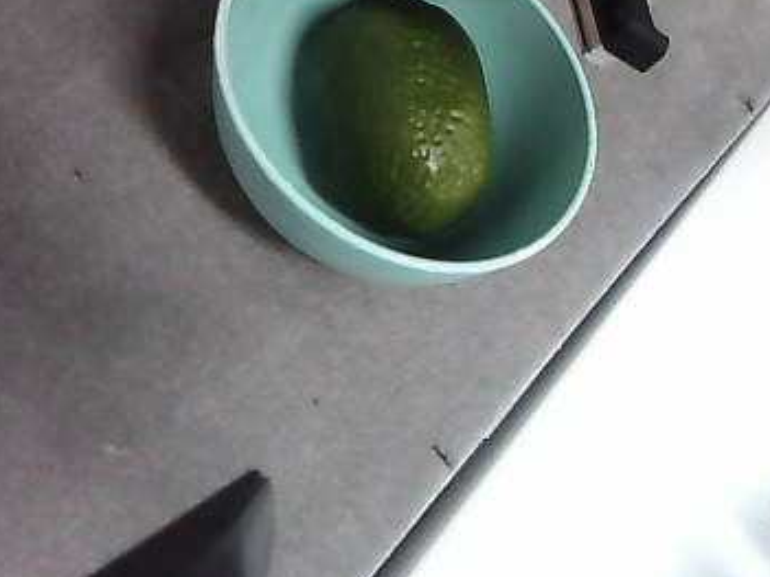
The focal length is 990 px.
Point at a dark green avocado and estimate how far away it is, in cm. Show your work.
Pixel: (400, 112)
Edge pixels: (323, 126), (490, 104)
Size in the image = √((490 − 323)² + (126 − 104)²) = 168 px
Physical size ≈ 5.2 cm
Distance = focal length × physical size ÷ size in the image = 990 × 5.2 ÷ 168 = 30.6 cm
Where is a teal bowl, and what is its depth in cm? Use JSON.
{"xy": [248, 143], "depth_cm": 26.7}
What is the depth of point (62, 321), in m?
0.278
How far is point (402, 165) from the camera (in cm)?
29.4
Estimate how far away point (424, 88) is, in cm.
29.7
